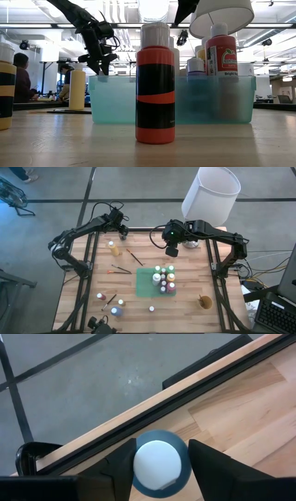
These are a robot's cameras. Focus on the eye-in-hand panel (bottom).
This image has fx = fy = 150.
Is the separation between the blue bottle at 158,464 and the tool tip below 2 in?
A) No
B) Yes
B
